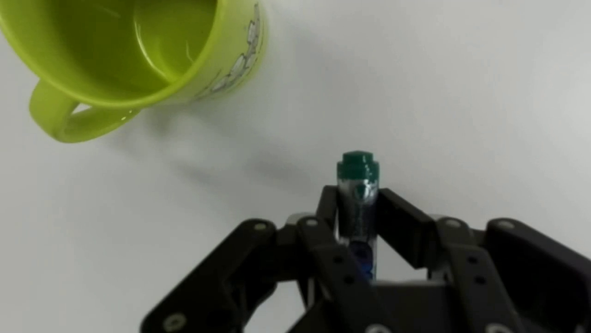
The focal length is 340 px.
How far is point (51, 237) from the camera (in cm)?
24.8
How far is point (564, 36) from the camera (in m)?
0.200
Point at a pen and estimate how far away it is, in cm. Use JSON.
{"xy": [358, 213], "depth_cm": 15.5}
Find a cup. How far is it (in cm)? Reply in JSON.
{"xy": [134, 64], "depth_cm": 19.4}
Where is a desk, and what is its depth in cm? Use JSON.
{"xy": [461, 101], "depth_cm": 21.1}
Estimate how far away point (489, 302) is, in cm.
7.8
